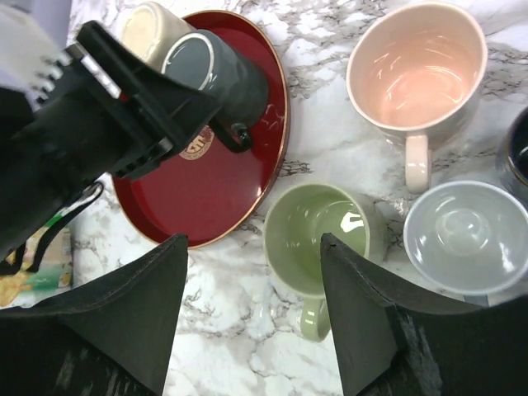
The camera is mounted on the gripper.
direction to move the green mug at column 314, row 209 to reach the cream mug at column 417, row 65, left or right: right
the task mug at column 512, row 154 is the destination; in depth from the camera, the green mug at column 314, row 209 goes closer
From the camera's view, the hand is located, with respect to the task mug at column 512, row 154, on the left.
The way the task mug at column 512, row 154 must go, vertically in the frame, to land at the cream mug at column 417, row 65 is up.
Toward the green mug at column 314, row 209, the cream mug at column 417, row 65 must move in the image in this vertical direction: down.
